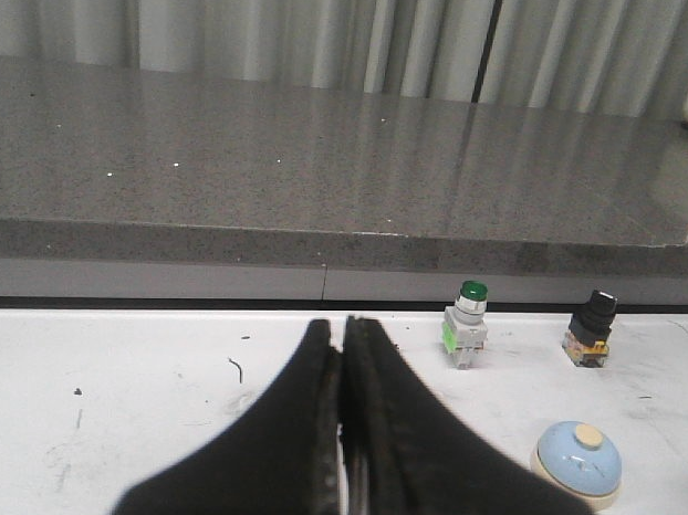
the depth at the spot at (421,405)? Approx. 84 millimeters.
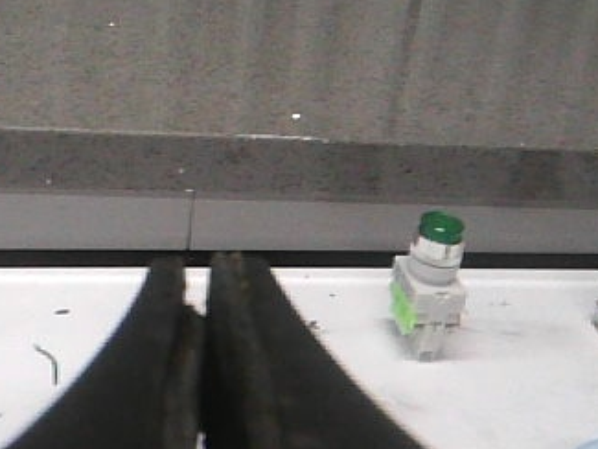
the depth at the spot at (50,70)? Approx. 576 millimeters.
